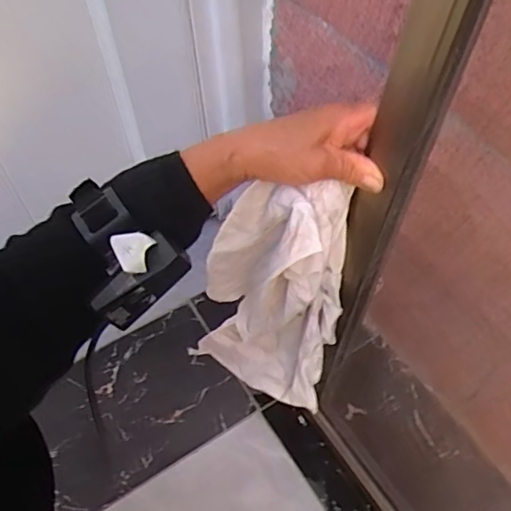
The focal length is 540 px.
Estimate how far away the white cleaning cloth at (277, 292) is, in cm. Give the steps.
Opposite edges: (323, 181), (278, 401)
True span ≈ 20.7 cm
Apparent span = √((323 − 278)² + (401 − 181)²) = 225 px
Depth = focal length × true span ÷ apparent span = 540 × 20.7 ÷ 225 = 49.7 cm
